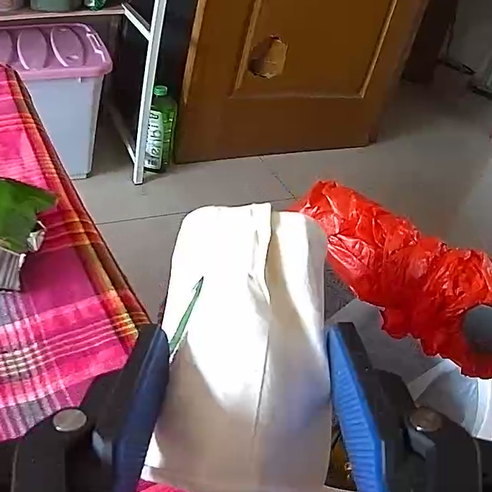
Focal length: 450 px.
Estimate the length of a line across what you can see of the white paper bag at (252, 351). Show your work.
True span ~ 3.8 cm
Edge pixels: (180, 342), (327, 362)
Span in pixels = sqrt((327 - 180)**2 + (362 - 342)**2) = 148 px
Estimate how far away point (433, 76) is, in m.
2.733
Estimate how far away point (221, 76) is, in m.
1.134
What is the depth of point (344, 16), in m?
1.189
